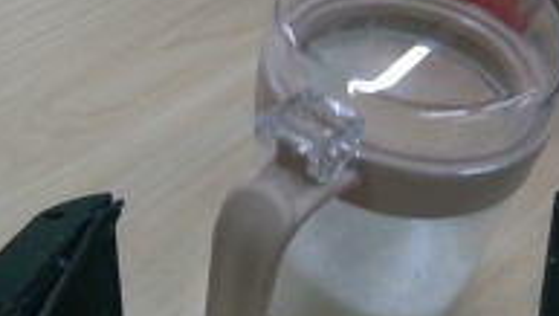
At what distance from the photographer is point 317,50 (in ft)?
0.575

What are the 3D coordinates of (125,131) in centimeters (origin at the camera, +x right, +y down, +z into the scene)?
(-6.5, -1.1, 27.0)

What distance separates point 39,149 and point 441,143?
0.175m

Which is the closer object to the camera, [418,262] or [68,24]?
[418,262]

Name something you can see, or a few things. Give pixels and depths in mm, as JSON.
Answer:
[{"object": "jar handle", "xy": [250, 273], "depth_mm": 142}]

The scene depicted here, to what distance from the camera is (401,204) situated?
0.150m

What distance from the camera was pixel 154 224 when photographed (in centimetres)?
23.7

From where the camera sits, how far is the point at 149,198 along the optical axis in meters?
0.246

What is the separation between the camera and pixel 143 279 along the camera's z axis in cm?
22.0

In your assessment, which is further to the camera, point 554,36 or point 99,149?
point 99,149

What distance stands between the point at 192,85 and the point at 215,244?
0.534ft

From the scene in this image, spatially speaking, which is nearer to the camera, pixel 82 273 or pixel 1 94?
pixel 82 273

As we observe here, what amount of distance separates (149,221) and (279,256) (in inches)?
4.35

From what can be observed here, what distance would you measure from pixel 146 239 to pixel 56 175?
48mm

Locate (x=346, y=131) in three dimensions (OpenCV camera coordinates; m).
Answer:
(0.015, -0.006, 0.138)

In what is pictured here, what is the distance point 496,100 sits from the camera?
0.174m

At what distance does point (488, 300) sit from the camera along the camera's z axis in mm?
231

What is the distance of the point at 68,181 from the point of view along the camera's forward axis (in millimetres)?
247
